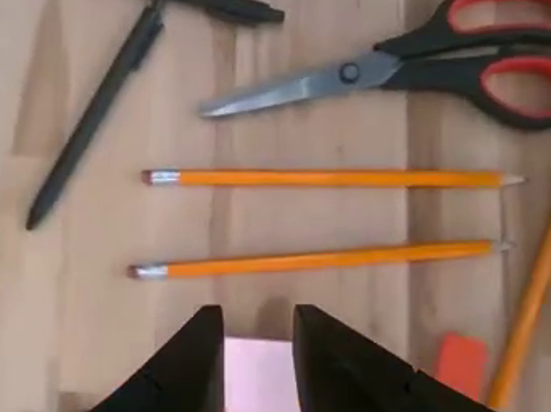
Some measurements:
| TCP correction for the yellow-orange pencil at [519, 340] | 130 mm right, 75 mm down |
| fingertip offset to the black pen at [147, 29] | 48 mm left, 60 mm up, 207 mm forward |
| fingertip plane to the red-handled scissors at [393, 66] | 177 mm |
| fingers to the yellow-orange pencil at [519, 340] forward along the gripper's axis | 112 mm |
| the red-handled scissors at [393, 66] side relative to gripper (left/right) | right |
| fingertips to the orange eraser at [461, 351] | 175 mm |
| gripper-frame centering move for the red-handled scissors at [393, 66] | 78 mm right, 42 mm up |
